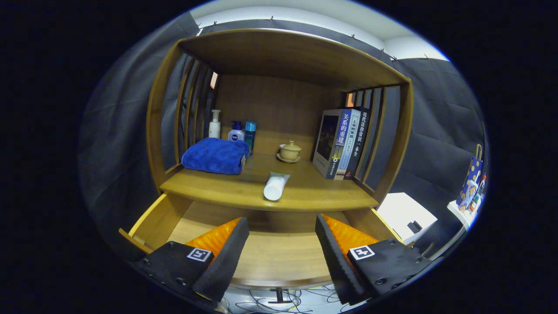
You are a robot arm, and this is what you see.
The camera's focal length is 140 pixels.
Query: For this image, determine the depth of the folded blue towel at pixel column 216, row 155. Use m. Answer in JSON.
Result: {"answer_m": 0.347}
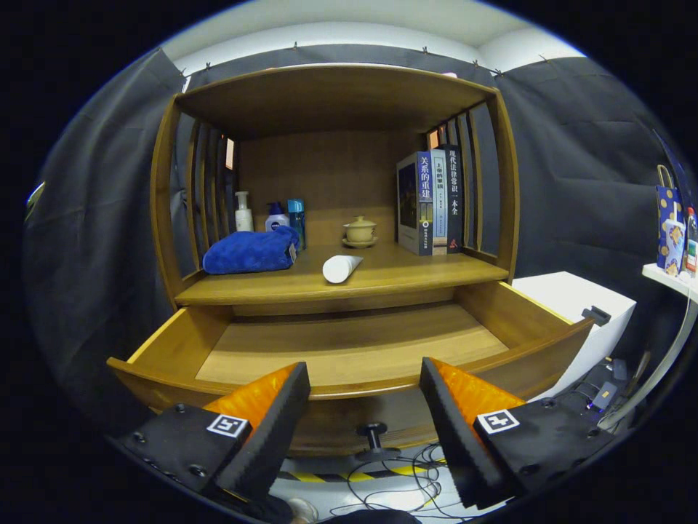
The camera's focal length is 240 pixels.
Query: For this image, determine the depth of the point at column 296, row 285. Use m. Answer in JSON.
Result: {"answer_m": 0.344}
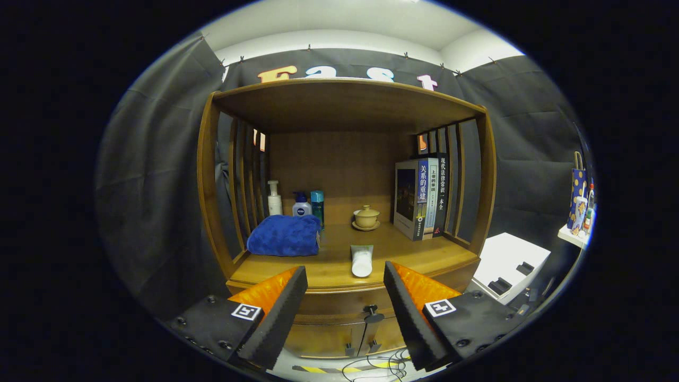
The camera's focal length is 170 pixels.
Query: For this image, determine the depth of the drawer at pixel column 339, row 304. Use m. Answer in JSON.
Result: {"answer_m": 0.284}
